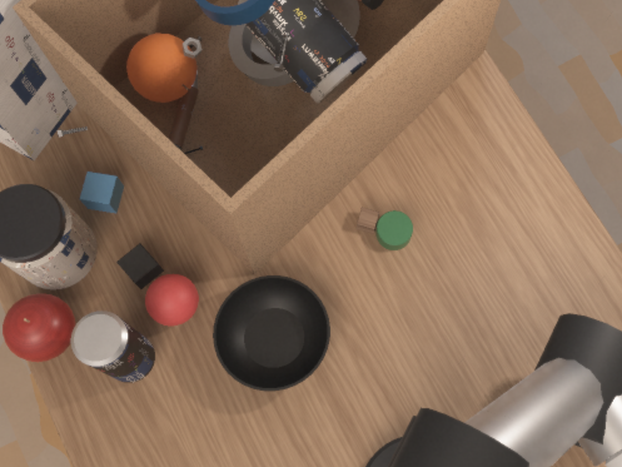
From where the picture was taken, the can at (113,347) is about eighty-one centimetres away.
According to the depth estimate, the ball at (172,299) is ninety centimetres from the camera.
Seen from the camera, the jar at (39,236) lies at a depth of eighty-six centimetres.
